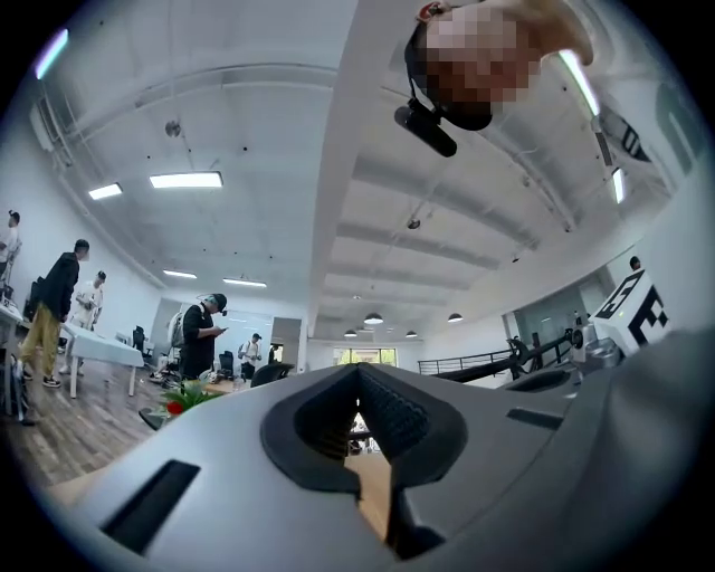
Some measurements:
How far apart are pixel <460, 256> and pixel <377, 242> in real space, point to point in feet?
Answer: 8.5 feet
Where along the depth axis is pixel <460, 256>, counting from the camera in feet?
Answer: 14.5 feet
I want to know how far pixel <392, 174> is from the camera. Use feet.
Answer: 7.9 feet
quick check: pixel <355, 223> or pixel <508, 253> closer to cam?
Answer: Pixel <355, 223>
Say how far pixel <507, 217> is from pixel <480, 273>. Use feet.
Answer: 9.6 feet
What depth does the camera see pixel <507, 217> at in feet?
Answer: 9.7 feet
